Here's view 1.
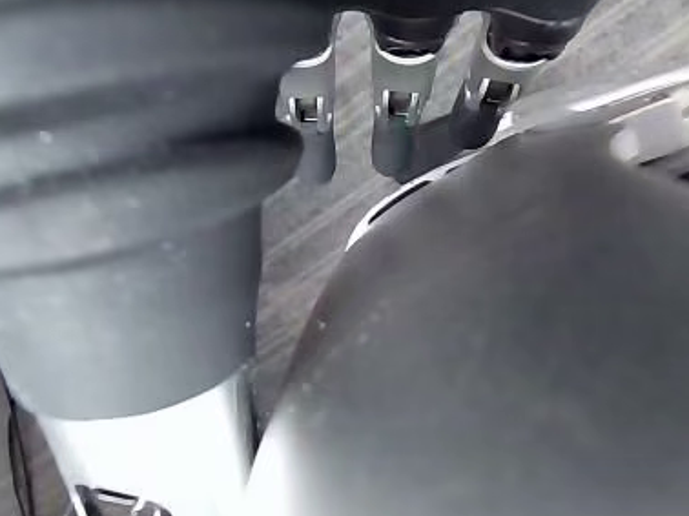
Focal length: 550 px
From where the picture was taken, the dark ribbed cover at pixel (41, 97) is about 3.8 centimeters away.
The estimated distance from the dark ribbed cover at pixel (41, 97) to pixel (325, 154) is 16.6 centimeters.
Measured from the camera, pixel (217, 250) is 4.8 centimeters away.
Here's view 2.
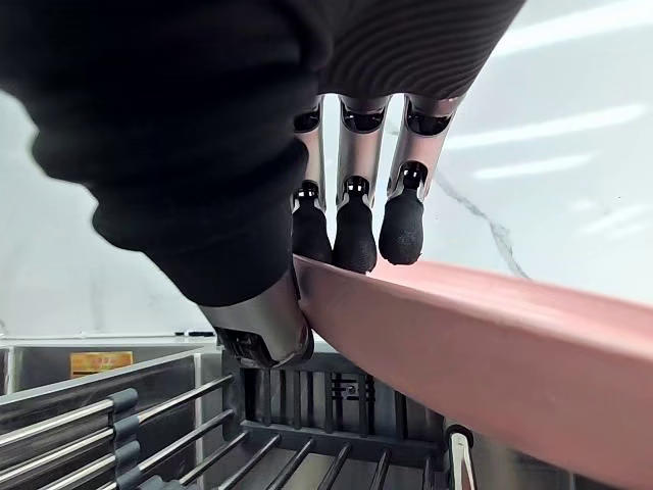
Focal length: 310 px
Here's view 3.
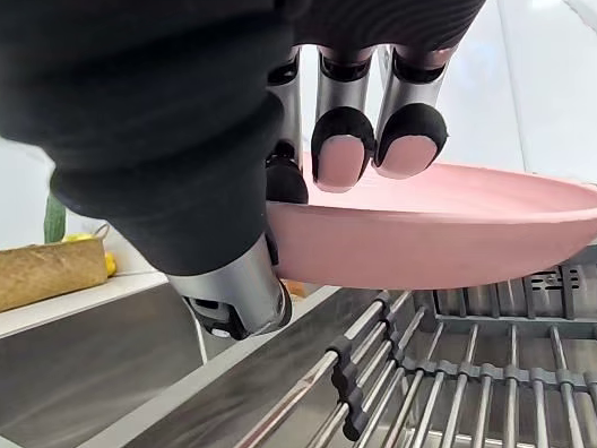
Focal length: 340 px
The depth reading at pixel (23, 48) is 3.9 centimeters.
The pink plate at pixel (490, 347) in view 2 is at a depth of 6.9 centimeters.
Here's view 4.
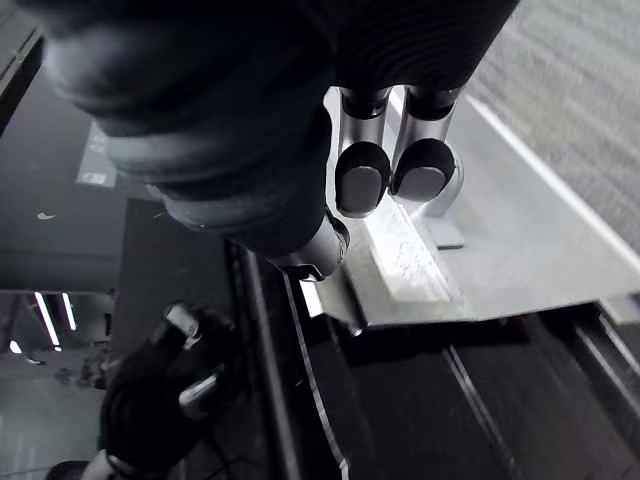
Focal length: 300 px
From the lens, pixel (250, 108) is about 4.7 centimeters away.
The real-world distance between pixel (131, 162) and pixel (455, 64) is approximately 6.9 centimeters.
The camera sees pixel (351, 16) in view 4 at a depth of 5.3 centimeters.
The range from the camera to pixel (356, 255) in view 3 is 10.2 centimeters.
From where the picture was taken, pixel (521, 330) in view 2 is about 6.6 centimeters away.
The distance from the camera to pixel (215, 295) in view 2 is 7.7 centimeters.
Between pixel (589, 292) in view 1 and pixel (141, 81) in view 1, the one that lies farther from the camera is pixel (589, 292) in view 1.
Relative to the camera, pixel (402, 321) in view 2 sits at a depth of 8.2 centimeters.
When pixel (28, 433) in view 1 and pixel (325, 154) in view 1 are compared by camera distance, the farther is pixel (28, 433) in view 1.
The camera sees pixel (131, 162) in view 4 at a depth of 5.3 centimeters.
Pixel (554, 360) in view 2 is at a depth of 6.4 centimeters.
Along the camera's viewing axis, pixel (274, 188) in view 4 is 6.1 centimeters out.
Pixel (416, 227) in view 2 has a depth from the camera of 12.5 centimeters.
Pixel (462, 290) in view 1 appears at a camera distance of 8.3 centimeters.
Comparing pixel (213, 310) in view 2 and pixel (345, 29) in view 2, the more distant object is pixel (213, 310) in view 2.
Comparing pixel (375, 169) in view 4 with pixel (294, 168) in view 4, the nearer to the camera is pixel (294, 168) in view 4.
